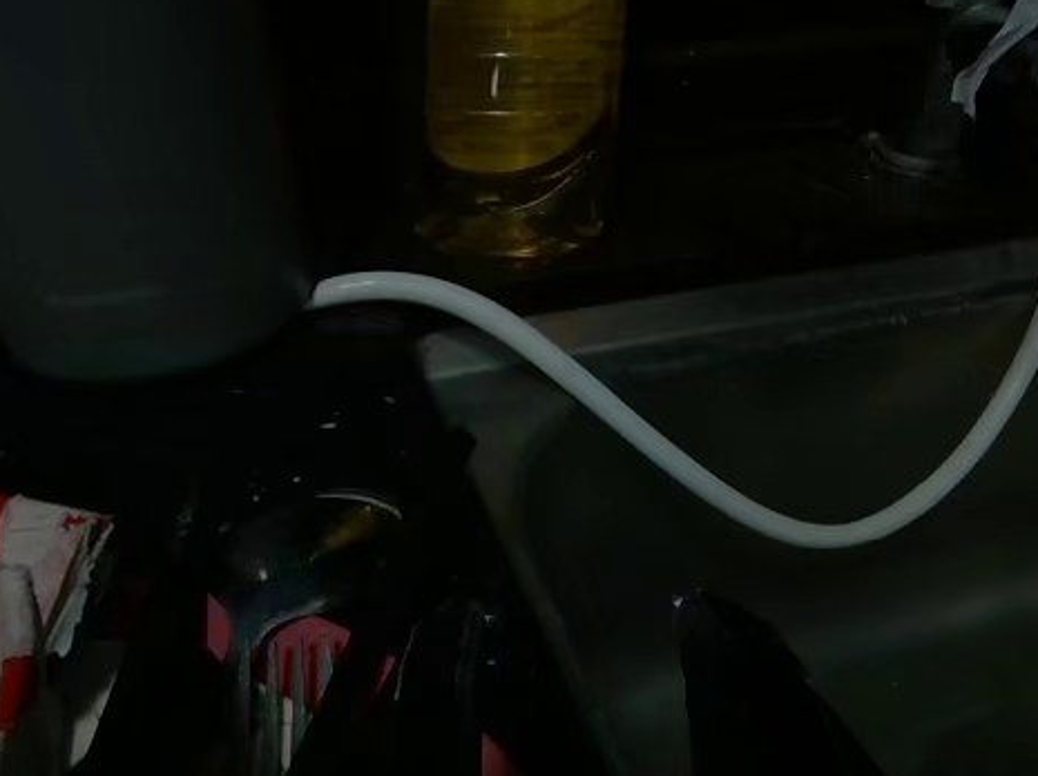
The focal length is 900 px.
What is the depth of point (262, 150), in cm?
27.1
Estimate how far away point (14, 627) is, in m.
0.13
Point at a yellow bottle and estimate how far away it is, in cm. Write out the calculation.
Pixel: (525, 41)
Opposite edges: (427, 108), (614, 115)
Apparent size = √((614 − 427)² + (115 − 108)²) = 187 px
True size ≈ 7.2 cm
Distance = focal length × true size ÷ apparent size = 900 × 7.2 ÷ 187 = 34.7 cm
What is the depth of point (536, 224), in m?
0.36
